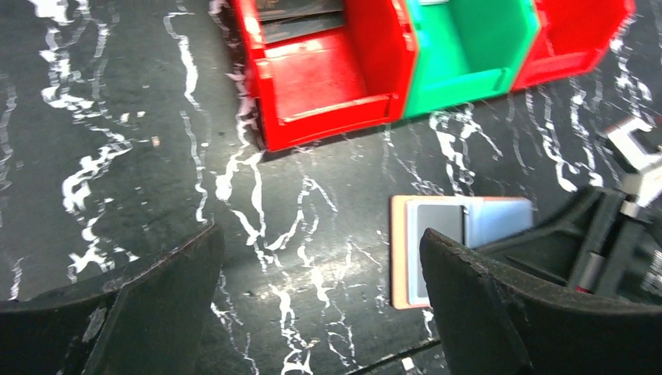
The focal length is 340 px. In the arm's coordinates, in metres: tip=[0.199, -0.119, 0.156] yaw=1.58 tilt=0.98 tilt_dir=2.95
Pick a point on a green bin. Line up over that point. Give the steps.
Green bin: at (476, 34)
Spot straight below the gripper: (273, 223)
Offset right in the picture ≈ 0.188 m
Offset up in the picture ≈ 0.180 m
Picture right, in the arm's axes = (cos(yaw), sin(yaw)) = (cos(1.58), sin(1.58)) = (-0.009, 1.000)
Picture up, in the arm's axes = (-sin(yaw), cos(yaw)) = (-1.000, -0.009)
Move = offset right × picture right + offset up × picture up = 0.188 × (-0.009, 1.000) + 0.180 × (-1.000, -0.009) = (-0.182, 0.186) m
Target = tip + move = (0.199, -0.119) + (-0.182, 0.186) = (0.017, 0.067) m
Distance to move = √((-0.182)² + 0.186²) = 0.260 m
Lined up already (within 0.02 m)? 0.260 ≥ 0.02, so no
